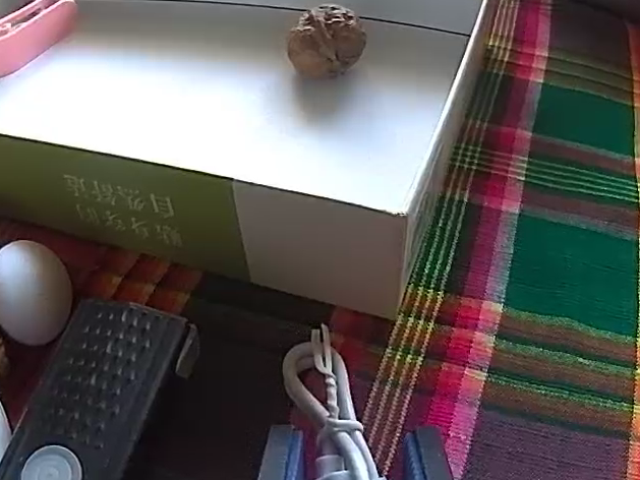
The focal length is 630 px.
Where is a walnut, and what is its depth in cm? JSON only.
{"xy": [328, 39], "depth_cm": 19.7}
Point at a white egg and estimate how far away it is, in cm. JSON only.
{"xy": [28, 289], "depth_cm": 13.2}
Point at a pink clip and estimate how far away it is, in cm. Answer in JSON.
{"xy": [28, 36], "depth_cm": 22.6}
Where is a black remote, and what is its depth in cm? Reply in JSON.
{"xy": [81, 440], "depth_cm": 10.7}
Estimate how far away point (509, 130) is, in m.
0.199
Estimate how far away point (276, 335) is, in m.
0.149
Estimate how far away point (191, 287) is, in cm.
15.7
